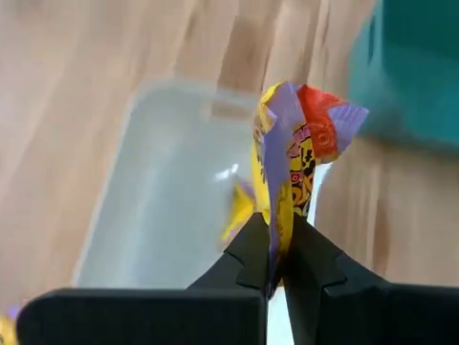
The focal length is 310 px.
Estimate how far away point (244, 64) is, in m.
0.308
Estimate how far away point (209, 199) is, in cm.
26.5
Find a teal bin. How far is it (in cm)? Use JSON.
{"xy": [455, 77], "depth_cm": 35.4}
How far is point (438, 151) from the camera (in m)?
0.314
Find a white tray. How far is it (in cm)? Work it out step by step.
Location: (160, 202)
Edge pixels: (111, 173), (229, 212)
Span in the image = sqrt((229 - 111)**2 + (212 - 173)**2) = 124 px
Actual span ~ 10.3 cm
Distance = focal length * actual span / span in the image = 310 * 10.3 / 124 = 25.8 cm
